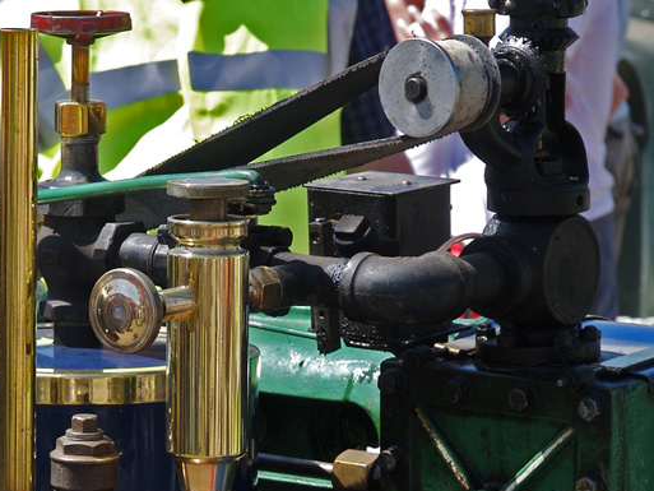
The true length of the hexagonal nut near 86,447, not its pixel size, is 4 centimeters.
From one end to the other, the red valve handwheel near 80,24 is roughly 8 centimeters.
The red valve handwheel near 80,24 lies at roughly 197 centimeters from the camera.
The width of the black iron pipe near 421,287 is 5 centimeters.
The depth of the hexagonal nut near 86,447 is 183 centimeters.
